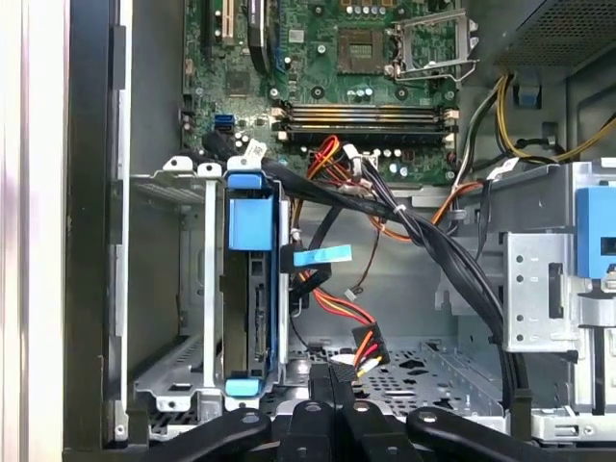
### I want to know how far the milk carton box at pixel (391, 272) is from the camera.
no milk carton box in this image

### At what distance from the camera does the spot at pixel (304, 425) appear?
around 101 millimetres

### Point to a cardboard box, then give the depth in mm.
can't see any cardboard box

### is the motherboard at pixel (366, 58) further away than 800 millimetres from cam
no

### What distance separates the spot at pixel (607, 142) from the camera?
around 299 millimetres

